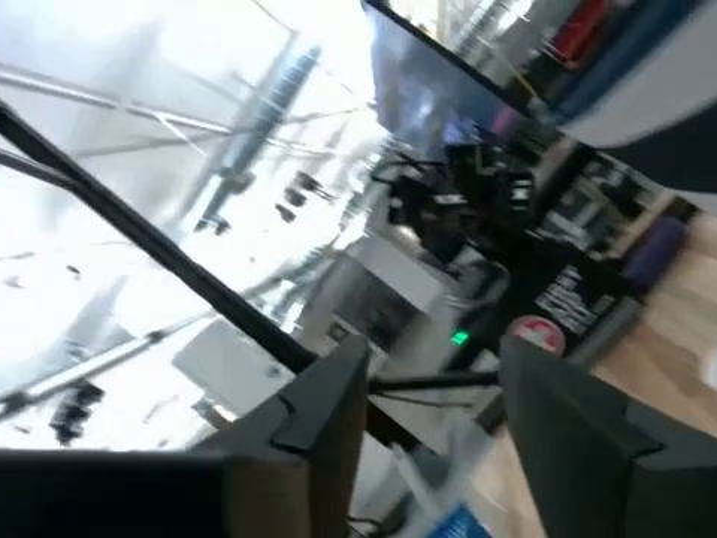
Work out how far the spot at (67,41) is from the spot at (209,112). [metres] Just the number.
1.31
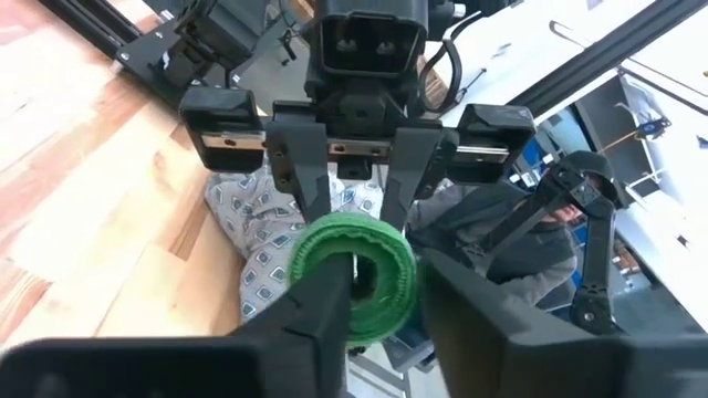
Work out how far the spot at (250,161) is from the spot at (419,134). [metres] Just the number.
0.10
